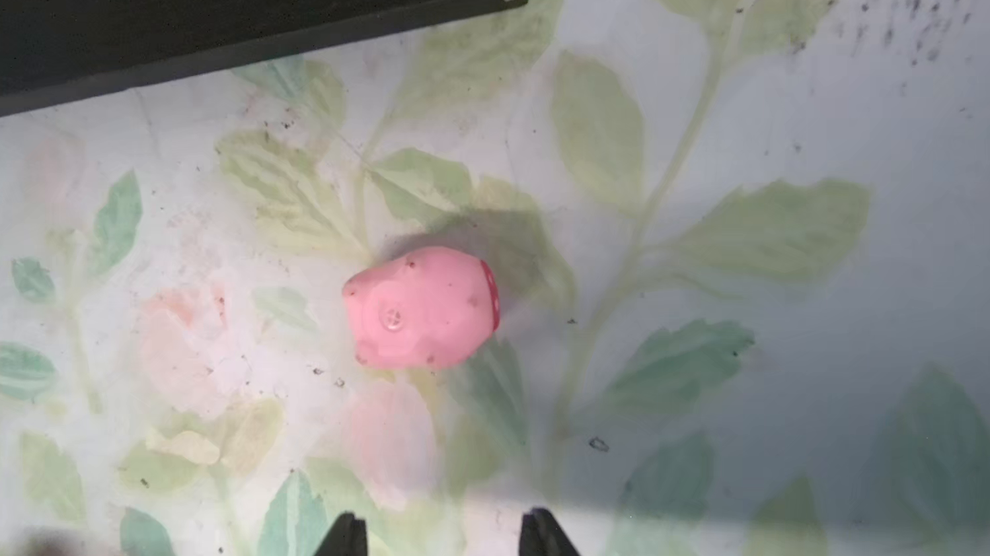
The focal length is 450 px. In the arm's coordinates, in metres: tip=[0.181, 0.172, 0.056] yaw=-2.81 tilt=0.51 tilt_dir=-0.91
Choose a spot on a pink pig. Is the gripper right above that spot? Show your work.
Pink pig: at (423, 303)
Spot straight below the gripper: (459, 447)
Offset right in the image ≈ -0.006 m
Offset up in the image ≈ 0.043 m
Image right, in the arm's axes = (cos(yaw), sin(yaw)) = (cos(-2.81), sin(-2.81)) = (-0.946, -0.326)
Image up, in the arm's axes = (-sin(yaw), cos(yaw)) = (0.326, -0.946)
Move = offset right × image right + offset up × image up = -0.006 × (-0.946, -0.326) + 0.043 × (0.326, -0.946) = (0.020, -0.039) m
New position = tip + move = (0.181, 0.172) + (0.020, -0.039) = (0.201, 0.133) m
Distance to move = √(0.020² + (-0.039)²) = 0.044 m
Lined up (within 0.02 m)? 0.044 ≥ 0.02, so no
